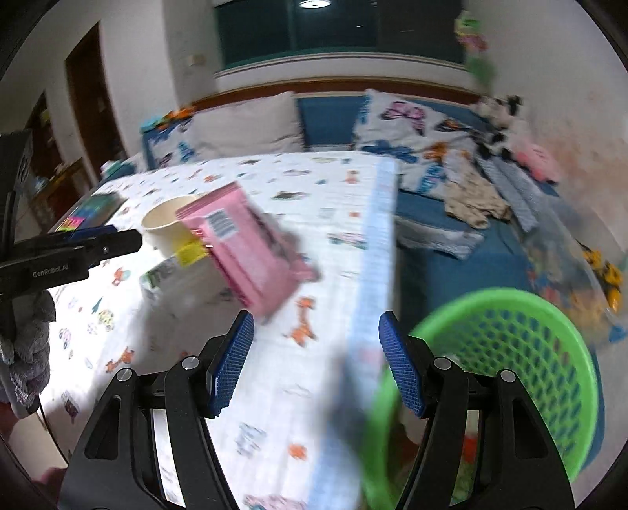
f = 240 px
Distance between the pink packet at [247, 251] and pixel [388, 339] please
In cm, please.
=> Looks like 15.0cm.
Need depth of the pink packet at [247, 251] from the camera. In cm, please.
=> 21.2cm from the camera.
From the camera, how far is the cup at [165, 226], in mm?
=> 203mm or so.
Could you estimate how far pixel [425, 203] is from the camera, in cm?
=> Approximately 86.1cm.
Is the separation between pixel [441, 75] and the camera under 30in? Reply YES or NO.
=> NO.
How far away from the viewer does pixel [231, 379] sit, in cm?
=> Approximately 7.7cm.
